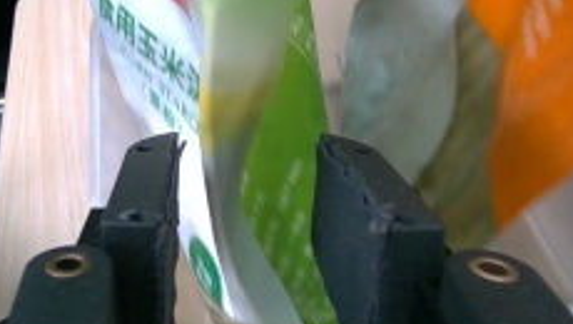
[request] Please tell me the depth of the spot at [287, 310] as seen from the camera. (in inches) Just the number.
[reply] 6.3
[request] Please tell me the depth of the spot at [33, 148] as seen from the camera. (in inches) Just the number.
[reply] 11.5
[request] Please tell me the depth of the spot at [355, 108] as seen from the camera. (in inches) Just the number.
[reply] 8.3
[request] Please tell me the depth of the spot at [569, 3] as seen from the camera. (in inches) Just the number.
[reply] 4.7
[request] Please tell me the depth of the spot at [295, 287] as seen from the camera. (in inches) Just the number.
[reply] 6.3
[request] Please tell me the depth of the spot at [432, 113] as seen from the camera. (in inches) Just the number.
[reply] 6.6
